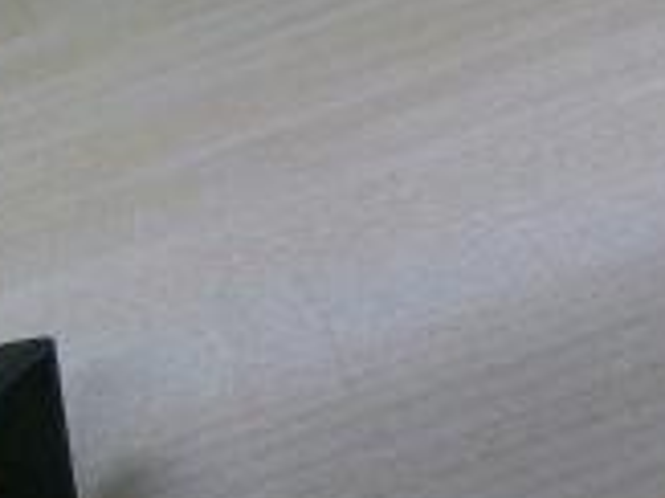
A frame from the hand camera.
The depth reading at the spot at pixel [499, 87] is 0.131 metres.
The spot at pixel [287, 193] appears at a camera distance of 0.125 metres.
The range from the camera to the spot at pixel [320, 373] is 0.113 metres.
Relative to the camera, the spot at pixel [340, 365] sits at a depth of 0.113 metres.
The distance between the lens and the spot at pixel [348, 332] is 0.115 metres.
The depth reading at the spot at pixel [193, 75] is 0.137 metres.
